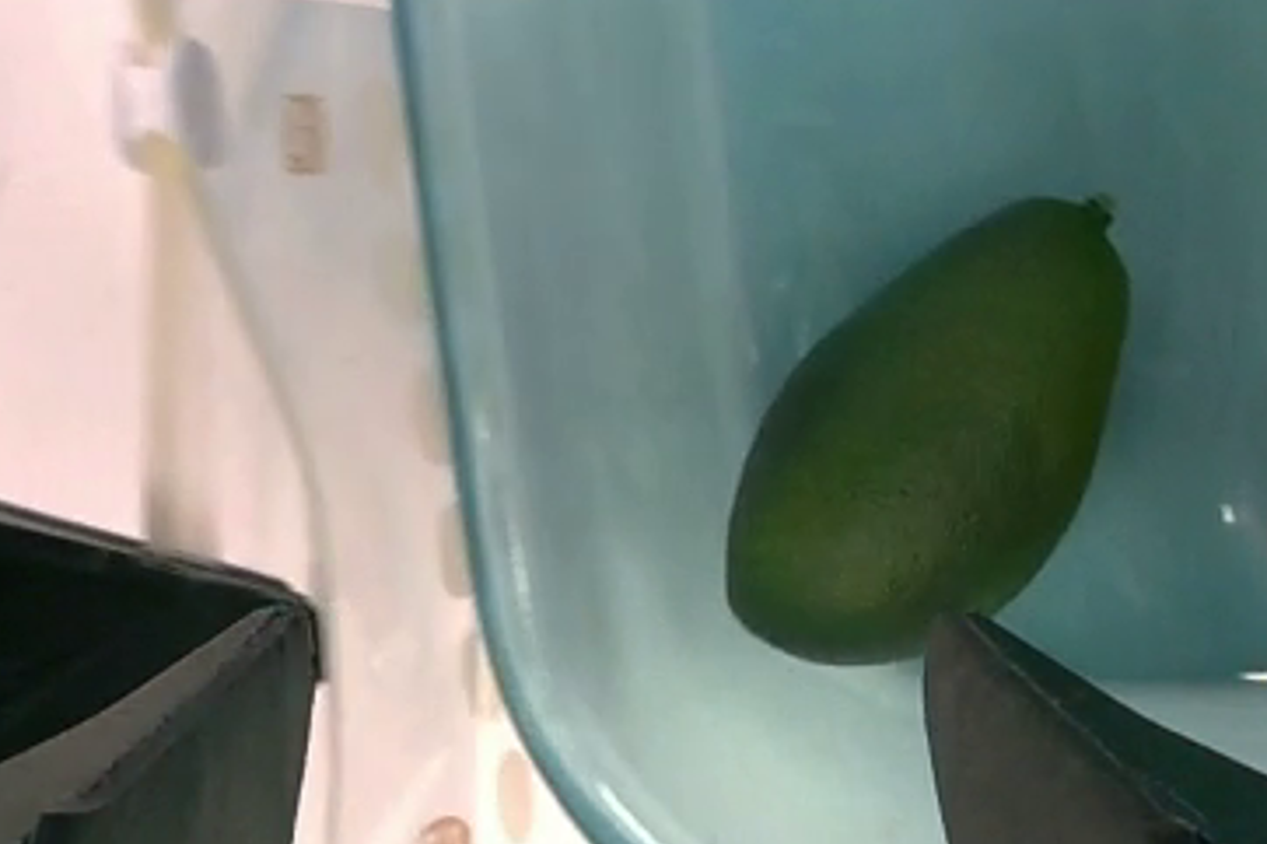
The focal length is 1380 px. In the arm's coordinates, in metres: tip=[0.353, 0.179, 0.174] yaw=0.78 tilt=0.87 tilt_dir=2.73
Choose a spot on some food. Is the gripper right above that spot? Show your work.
Food: pixel (922, 453)
Going straight down, the gripper lands at: (827, 542)
Offset right in the picture ≈ 0.015 m
Offset up in the picture ≈ 0.015 m
Picture right, in the arm's axes = (cos(yaw), sin(yaw)) = (cos(0.78), sin(0.78)) = (0.711, 0.703)
Picture up, in the arm's axes = (-sin(yaw), cos(yaw)) = (-0.703, 0.711)
Move = offset right × picture right + offset up × picture up = 0.015 × (0.711, 0.703) + 0.015 × (-0.703, 0.711) = (0.000, 0.021) m
Goal = tip + move = (0.353, 0.179) + (0.000, 0.021) = (0.353, 0.200) m
Distance to move = √(0.000² + 0.021²) = 0.021 m
Lined up (within 0.02 m)? 0.021 ≥ 0.02, so no
